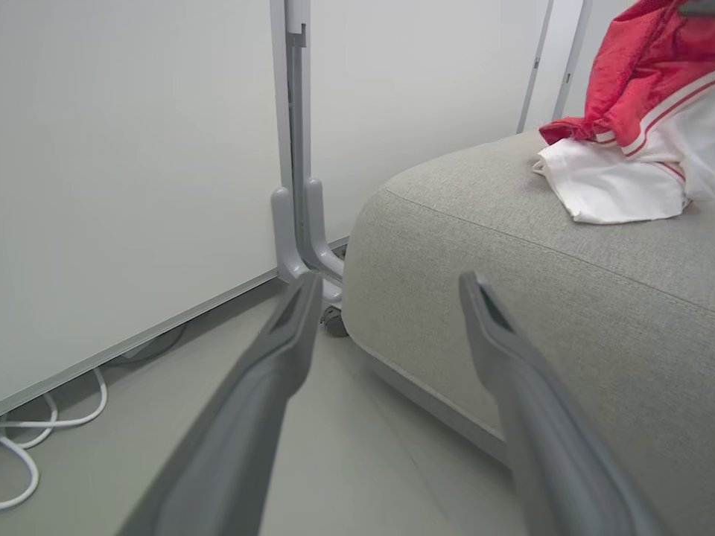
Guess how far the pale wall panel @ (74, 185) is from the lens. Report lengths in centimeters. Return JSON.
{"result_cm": 44.6}
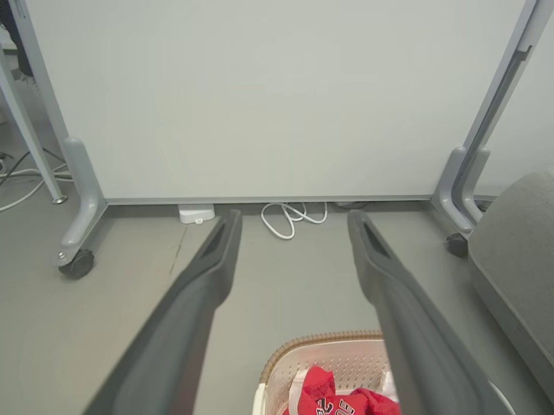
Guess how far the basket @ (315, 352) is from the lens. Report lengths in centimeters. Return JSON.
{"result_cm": 39.6}
